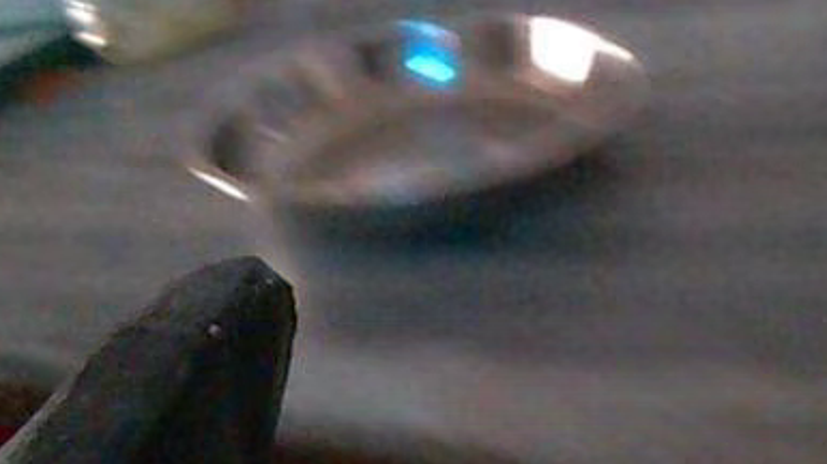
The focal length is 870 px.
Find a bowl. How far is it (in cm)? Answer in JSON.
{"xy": [404, 121], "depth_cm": 31.1}
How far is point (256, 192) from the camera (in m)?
0.246
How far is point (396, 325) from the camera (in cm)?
21.6
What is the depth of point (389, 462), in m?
0.184
